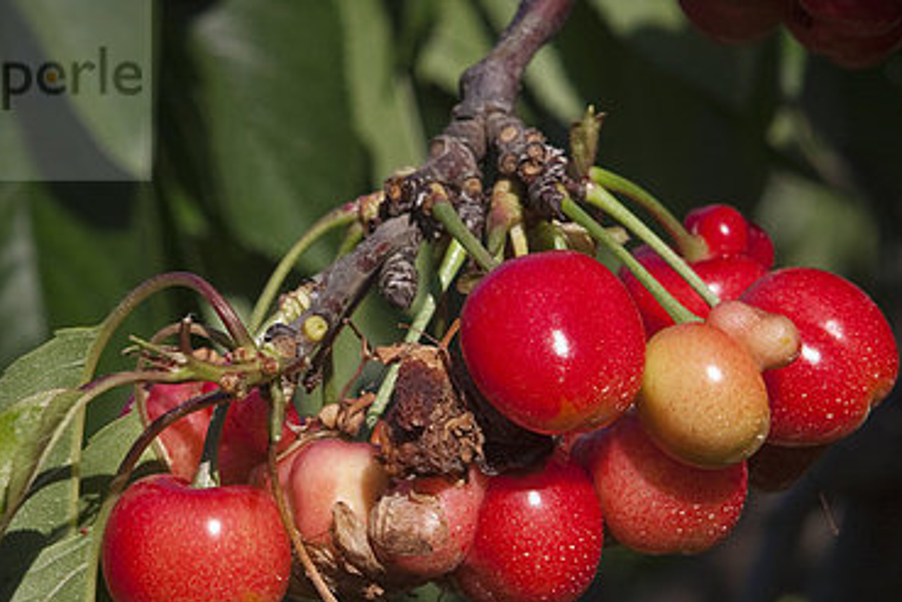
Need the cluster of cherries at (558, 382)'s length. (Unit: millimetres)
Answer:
Roughly 96 millimetres
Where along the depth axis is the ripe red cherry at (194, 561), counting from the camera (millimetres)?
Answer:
Roughly 267 millimetres
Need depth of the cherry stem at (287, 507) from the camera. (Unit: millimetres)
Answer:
Roughly 276 millimetres
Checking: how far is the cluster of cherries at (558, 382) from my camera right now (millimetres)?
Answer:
Roughly 261 millimetres
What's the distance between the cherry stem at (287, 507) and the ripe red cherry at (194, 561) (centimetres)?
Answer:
Roughly 1.5 centimetres
